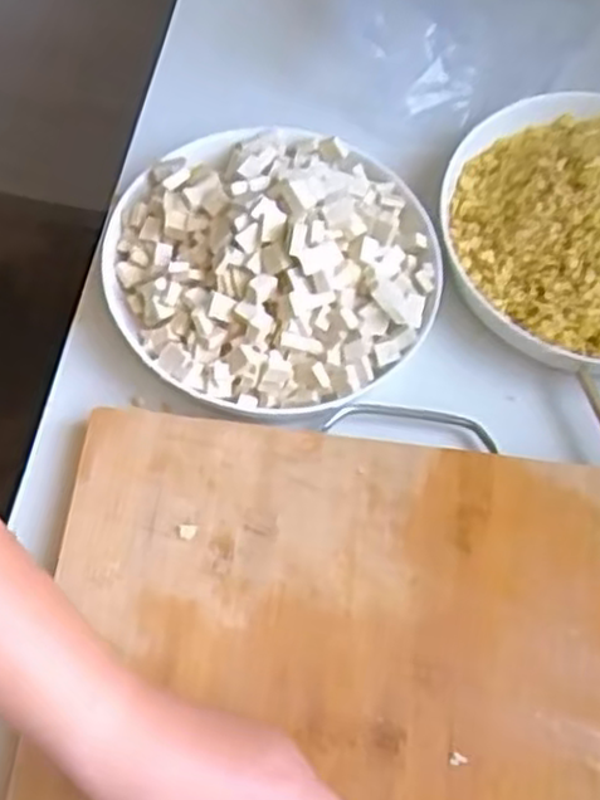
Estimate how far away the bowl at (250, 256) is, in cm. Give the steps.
Endpoints: (100, 273), (443, 273)
Actual size ≈ 20.2 cm
Size in the image = 443 − 100 = 343 px
Focal length ≈ 870 px
Depth = focal length × actual size ÷ size in the image = 870 × 20.2 ÷ 343 = 51.2 cm
